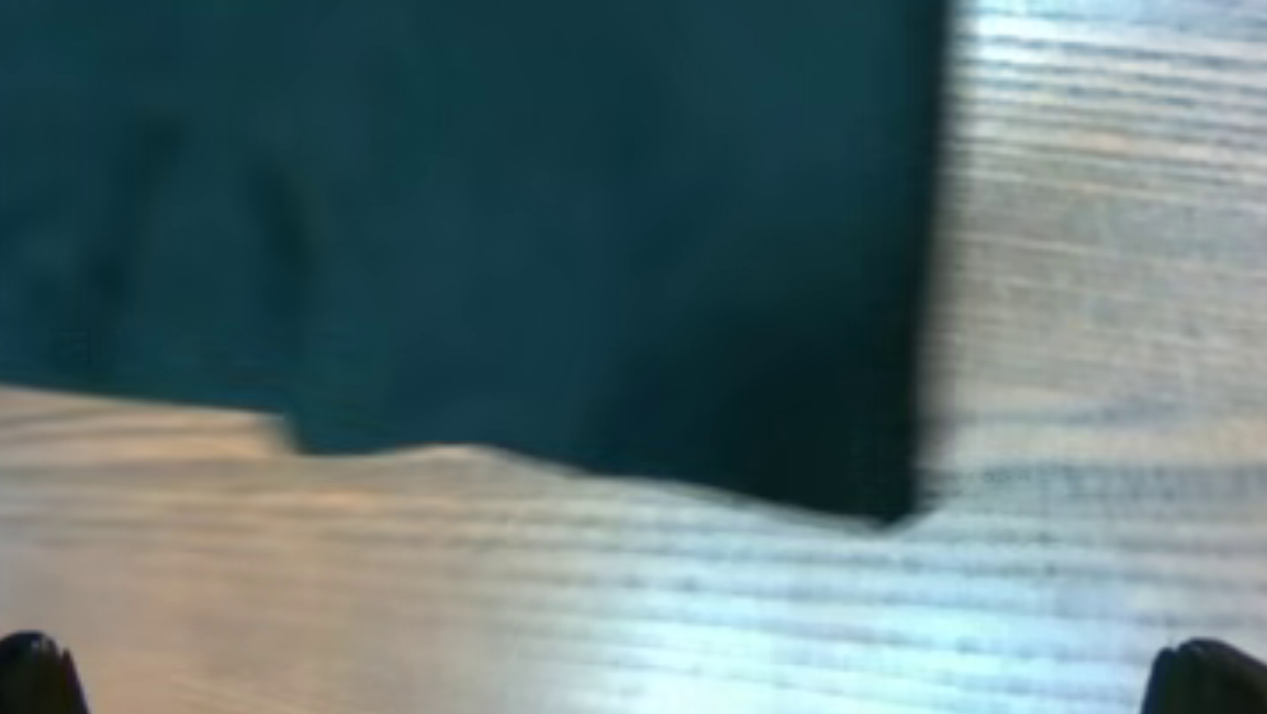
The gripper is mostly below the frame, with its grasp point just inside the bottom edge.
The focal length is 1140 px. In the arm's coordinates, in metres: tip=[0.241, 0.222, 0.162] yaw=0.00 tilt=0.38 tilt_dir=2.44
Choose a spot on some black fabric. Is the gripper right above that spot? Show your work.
Black fabric: at (225, 29)
Spot straight below the gripper: (834, 304)
Offset right in the picture ≈ -0.154 m
Offset up in the picture ≈ 0.061 m
Picture right, in the arm's axes = (cos(yaw), sin(yaw)) = (cos(0.00), sin(0.00)) = (1.000, 0.000)
Picture up, in the arm's axes = (-sin(yaw), cos(yaw)) = (0.000, 1.000)
Move = offset right × picture right + offset up × picture up = -0.154 × (1.000, 0.000) + 0.061 × (0.000, 1.000) = (-0.154, 0.061) m
New position = tip + move = (0.241, 0.222) + (-0.154, 0.061) = (0.087, 0.283) m
Distance to move = √((-0.154)² + 0.061²) = 0.166 m
Lined up (within 0.02 m)? 0.166 ≥ 0.02, so no
